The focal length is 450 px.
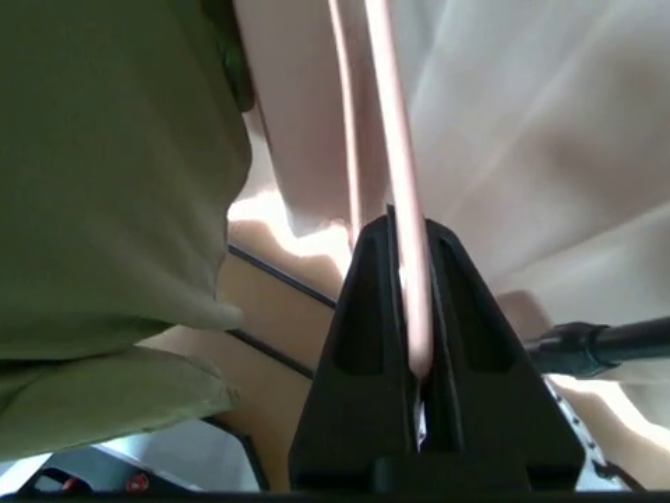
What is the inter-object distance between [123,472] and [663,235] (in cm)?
80.2

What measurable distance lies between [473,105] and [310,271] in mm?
675

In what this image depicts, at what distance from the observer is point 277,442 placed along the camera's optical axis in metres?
0.98

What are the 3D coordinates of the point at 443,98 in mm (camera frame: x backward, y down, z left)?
(-465, -158, -112)

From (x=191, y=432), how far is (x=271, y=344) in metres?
0.31

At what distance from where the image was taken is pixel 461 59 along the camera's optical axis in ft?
1.33

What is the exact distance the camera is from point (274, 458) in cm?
97.9

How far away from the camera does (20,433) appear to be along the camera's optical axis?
29.5 centimetres

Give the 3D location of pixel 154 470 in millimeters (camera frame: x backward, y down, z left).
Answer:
(-701, 326, 268)

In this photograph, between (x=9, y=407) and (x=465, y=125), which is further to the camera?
(x=465, y=125)

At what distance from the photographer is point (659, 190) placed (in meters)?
0.43

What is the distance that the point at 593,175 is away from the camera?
45.6 cm

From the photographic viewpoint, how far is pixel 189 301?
48.8cm

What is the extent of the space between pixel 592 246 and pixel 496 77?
308 millimetres

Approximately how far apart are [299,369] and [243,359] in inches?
4.88

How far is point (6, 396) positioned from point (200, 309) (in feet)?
0.77

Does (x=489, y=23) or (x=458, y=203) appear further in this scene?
(x=458, y=203)

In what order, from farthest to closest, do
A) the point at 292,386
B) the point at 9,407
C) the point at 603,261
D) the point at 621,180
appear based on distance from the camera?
the point at 292,386
the point at 603,261
the point at 621,180
the point at 9,407

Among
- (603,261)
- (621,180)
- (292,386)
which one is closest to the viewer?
(621,180)

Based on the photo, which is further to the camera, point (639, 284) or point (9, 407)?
point (639, 284)

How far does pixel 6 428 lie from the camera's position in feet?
0.94

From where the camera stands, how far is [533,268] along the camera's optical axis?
2.379 feet

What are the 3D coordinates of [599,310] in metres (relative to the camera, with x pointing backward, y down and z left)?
(-0.746, 0.102, -0.454)
